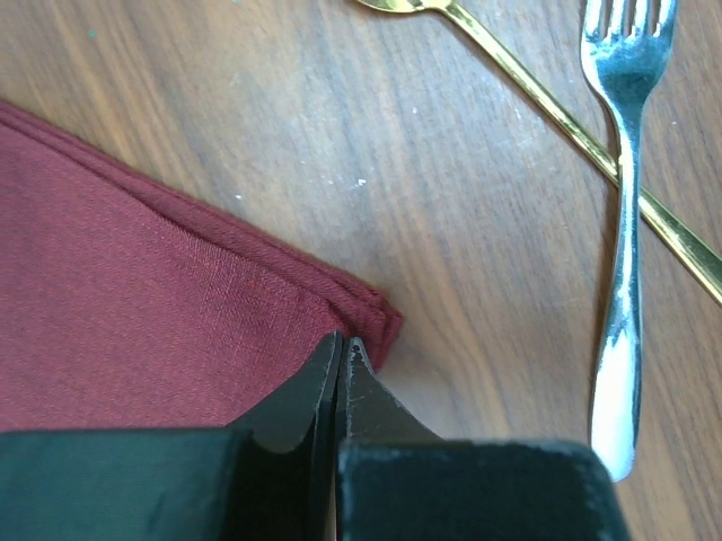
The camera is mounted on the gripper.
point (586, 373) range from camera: 16 cm.
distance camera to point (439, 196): 15 cm.
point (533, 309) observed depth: 16 cm.
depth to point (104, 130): 17 cm.
